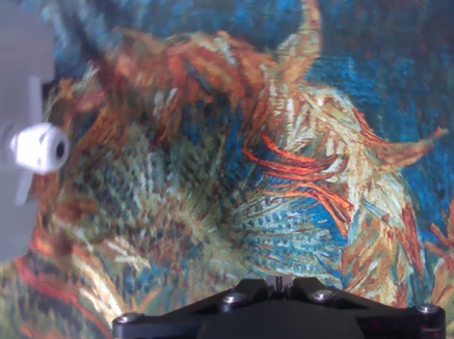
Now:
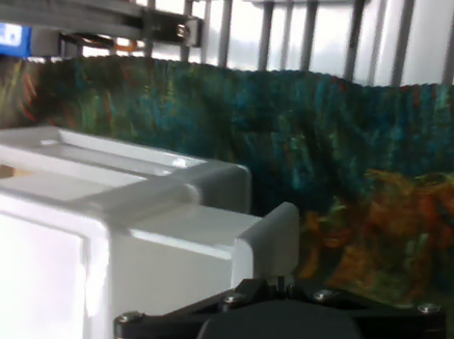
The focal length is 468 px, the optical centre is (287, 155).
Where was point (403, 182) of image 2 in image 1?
[154, 42]
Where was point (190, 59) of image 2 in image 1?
out of view
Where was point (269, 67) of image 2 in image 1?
out of view
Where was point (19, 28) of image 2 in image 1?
out of view
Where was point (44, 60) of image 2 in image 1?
out of view
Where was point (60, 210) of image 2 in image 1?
out of view
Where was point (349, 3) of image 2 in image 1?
out of view
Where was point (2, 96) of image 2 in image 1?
out of view
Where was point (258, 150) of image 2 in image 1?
hidden
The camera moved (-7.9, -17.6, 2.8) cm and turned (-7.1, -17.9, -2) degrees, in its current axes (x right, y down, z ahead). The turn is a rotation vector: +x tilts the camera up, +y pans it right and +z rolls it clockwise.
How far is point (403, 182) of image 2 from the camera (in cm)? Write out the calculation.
In image 1: (154, 42)
Lens distortion: small
Corrected for the turn = (154, 42) rotated by (7.1, 17.9, 2) degrees = (307, -19)
Disparity in y = -19 - 182 = -201 px
Pixels from centre = -19 - 155 = -174 px
Depth = (focal length * move down - pixels from centre * move ahead) / disparity = (468 * (-17.6) - (-174) * 2.8) / (-201) = (-8236.8 - (-487.2)) / (-201) = -7749.6 / (-201) = 38.6 cm
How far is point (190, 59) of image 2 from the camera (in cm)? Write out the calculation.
In image 1: out of view, so can't triangulate
Estimated depth: about 43.9 cm
